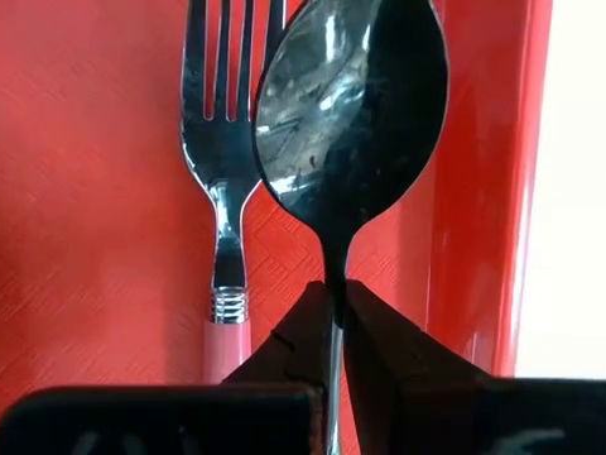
For this image, is pixel 570,278 less than 0.096 m away from the camera? (Y/N)
=> N
What's the depth to the dark spoon at 351,108?
=> 0.092 m
So how far away from us is the pink-handled fork at 221,190 in this picture?
=> 0.112 m
Which is farther from the spot the photo was taken from, pixel 19,325 or pixel 429,248?
=> pixel 429,248
Camera-to-pixel 309,359 range?
=> 0.065 m
Camera distance of pixel 256,66?
=> 0.108 m
Given pixel 206,32 and pixel 402,351, return the one closer to the camera.
=> pixel 402,351
How far is it from the pink-handled fork at 221,190 over to the dark spoon at 351,108?
=> 0.042 m
